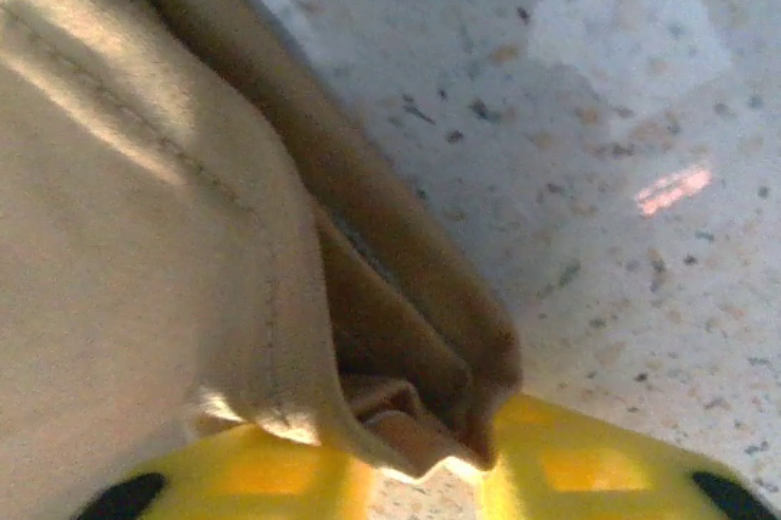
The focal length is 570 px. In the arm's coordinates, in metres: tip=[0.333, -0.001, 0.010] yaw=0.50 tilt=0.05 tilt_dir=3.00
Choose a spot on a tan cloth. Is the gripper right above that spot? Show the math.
Tan cloth: pixel (156, 285)
Where the gripper would land: (423, 414)
Gap right in the picture ≈ -0.038 m
Gap up in the picture ≈ 0.028 m
Picture right, in the arm's axes = (cos(yaw), sin(yaw)) = (cos(0.50), sin(0.50)) = (0.878, 0.479)
Picture up, in the arm's axes = (-sin(yaw), cos(yaw)) = (-0.479, 0.878)
Move = gap right * picture right + gap up * picture up = -0.038 * (0.878, 0.479) + 0.028 * (-0.479, 0.878) = (-0.047, 0.006) m
New position = tip + move = (0.333, -0.001) + (-0.047, 0.006) = (0.286, 0.005) m
Distance to move = sqrt((-0.047)^2 + 0.006^2) = 0.047 m
Lined up (within 0.02 m)? 0.047 >= 0.02, so no
